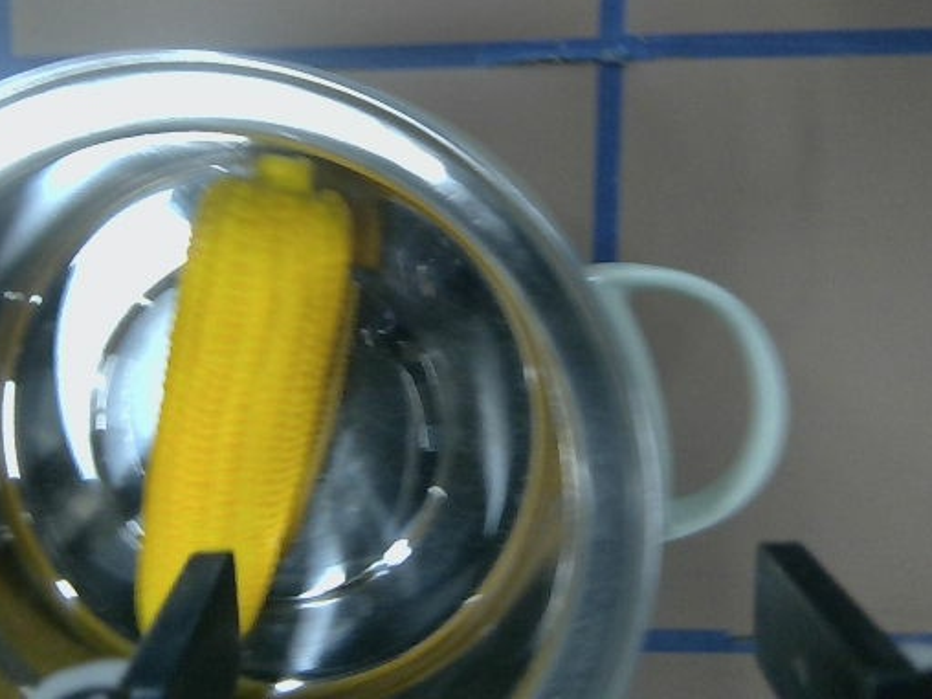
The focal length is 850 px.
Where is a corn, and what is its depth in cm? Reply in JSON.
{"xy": [259, 336], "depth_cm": 25.3}
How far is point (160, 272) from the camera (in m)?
0.31
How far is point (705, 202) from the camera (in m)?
0.33
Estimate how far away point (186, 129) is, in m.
0.22
